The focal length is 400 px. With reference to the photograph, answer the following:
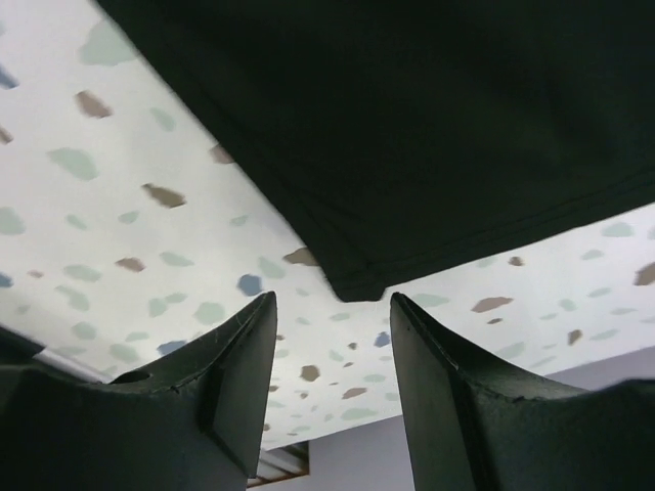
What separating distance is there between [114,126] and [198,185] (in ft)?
0.108

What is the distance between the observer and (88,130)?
0.131 meters

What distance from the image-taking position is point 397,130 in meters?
0.138

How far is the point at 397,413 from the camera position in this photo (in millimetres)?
314

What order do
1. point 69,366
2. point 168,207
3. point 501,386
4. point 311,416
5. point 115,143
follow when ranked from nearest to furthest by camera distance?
1. point 501,386
2. point 115,143
3. point 168,207
4. point 69,366
5. point 311,416

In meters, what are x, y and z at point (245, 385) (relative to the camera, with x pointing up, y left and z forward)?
(-0.033, 0.022, 0.099)

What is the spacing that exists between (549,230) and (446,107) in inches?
3.22

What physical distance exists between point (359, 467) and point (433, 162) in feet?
1.010

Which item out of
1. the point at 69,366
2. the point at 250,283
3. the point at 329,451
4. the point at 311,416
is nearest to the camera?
the point at 250,283

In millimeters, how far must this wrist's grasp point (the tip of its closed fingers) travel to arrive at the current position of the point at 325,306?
59

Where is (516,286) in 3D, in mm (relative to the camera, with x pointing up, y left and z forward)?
(-18, -93, 206)

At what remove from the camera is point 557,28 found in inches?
4.63

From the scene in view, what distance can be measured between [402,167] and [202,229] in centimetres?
8.4

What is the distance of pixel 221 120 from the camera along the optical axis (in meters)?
0.131

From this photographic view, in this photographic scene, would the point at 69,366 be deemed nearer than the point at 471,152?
No

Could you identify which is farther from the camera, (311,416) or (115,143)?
(311,416)

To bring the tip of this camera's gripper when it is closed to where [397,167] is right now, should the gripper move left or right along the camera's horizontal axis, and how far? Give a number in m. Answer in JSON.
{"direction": "right", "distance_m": 0.024}

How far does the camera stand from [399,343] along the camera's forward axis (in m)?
0.132

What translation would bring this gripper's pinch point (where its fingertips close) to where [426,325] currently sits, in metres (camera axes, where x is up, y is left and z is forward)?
(-0.003, -0.026, -0.038)

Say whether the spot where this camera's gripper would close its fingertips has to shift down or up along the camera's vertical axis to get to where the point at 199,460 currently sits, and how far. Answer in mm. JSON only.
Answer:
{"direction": "down", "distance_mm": 18}

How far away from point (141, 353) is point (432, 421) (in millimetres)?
195

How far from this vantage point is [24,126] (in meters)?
0.129

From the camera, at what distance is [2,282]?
0.180 meters

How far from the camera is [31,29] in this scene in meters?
0.109

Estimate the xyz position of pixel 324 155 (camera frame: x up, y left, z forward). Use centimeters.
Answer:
(3.4, 0.4, 14.4)

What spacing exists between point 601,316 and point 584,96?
0.488ft

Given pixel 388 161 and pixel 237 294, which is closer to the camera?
pixel 388 161
